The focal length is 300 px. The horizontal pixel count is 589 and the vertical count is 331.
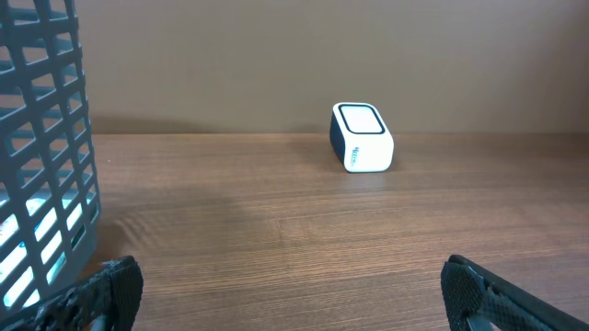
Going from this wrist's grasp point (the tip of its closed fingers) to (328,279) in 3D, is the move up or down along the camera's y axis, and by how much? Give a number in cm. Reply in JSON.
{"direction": "down", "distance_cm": 8.6}

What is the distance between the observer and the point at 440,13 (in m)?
0.580

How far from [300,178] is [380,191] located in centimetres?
12.9

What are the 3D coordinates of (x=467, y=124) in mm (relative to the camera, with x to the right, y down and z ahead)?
(421, -103, 731)

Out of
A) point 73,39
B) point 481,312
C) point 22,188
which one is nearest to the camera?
point 481,312

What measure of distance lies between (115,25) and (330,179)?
1.431ft

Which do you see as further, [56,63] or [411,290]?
[411,290]

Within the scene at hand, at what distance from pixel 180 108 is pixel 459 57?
59.0cm

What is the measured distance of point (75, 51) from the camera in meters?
0.238

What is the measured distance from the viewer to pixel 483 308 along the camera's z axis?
2.99 inches

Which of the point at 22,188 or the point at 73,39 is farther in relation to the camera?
the point at 73,39

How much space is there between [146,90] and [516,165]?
2.422ft

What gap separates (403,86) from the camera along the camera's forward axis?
25.46 inches

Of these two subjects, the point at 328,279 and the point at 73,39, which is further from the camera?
the point at 328,279

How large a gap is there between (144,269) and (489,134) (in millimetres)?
794

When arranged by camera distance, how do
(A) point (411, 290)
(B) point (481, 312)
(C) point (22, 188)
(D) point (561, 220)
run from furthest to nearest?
1. (D) point (561, 220)
2. (A) point (411, 290)
3. (C) point (22, 188)
4. (B) point (481, 312)

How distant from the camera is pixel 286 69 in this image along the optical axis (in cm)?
58.0

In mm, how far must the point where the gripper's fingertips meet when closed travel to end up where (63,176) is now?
233

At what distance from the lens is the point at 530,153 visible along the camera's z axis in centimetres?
66.3

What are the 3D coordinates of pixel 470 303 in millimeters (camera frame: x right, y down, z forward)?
(48, 38, 81)

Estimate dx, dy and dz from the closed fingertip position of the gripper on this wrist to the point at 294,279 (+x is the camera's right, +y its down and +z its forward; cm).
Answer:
(-0.1, 8.4, 21.6)

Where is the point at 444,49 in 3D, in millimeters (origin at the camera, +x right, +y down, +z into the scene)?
(309, -245, 619)

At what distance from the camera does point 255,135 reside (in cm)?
61.4

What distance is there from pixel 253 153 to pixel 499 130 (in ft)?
2.094

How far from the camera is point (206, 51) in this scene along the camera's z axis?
53.5cm

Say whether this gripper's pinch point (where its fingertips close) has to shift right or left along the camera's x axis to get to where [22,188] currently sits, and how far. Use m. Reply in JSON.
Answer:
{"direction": "left", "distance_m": 0.168}

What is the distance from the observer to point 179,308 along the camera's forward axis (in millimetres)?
273
